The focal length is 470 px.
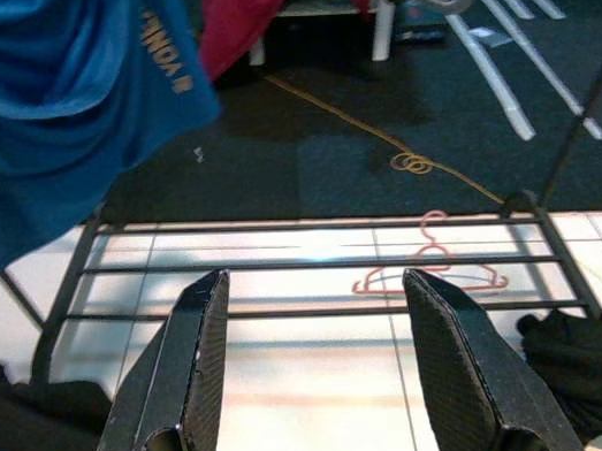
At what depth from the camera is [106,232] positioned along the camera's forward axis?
3.711 feet

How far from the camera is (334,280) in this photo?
1067 millimetres

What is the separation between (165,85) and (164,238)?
58.6cm

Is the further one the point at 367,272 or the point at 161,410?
the point at 367,272

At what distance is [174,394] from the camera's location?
0.07m

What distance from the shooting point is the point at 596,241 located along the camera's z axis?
1.19 meters

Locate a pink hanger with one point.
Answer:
(433, 247)

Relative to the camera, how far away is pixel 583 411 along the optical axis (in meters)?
0.83

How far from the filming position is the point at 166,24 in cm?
57.7

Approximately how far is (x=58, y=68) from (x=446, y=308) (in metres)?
0.51

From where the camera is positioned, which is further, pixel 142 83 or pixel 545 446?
pixel 142 83

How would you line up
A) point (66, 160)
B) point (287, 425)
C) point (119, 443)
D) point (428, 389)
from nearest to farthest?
1. point (119, 443)
2. point (428, 389)
3. point (66, 160)
4. point (287, 425)

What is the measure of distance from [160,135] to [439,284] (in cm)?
62.5

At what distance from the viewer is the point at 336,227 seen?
3.852 feet

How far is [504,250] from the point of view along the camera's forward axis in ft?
3.73

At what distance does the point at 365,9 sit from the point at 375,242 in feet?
2.41

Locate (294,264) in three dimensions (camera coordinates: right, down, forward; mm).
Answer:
(-13, 79, 964)

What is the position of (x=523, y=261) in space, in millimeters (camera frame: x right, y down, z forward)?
(477, 77, 1010)
